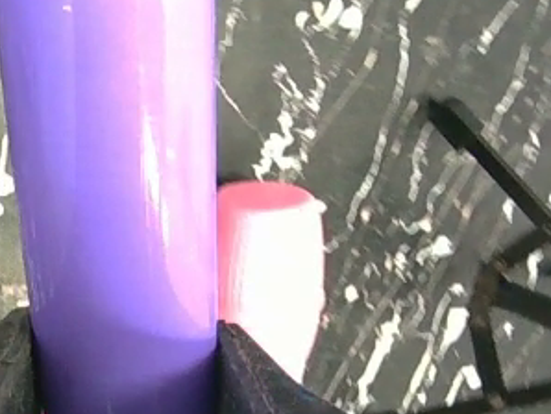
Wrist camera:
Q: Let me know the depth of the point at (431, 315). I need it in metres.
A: 0.371
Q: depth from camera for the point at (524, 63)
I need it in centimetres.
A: 36.1
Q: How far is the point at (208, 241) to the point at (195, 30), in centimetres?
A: 3.6
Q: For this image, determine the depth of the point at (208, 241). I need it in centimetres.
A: 12.4
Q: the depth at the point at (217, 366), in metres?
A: 0.134
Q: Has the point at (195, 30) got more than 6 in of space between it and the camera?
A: Nope
